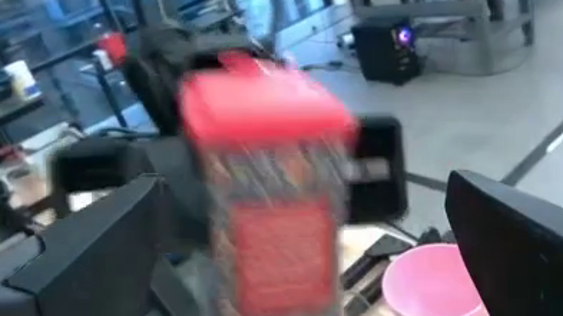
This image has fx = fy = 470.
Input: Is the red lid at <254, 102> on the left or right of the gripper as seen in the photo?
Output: left
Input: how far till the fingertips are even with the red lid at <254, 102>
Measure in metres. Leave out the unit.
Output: 0.032
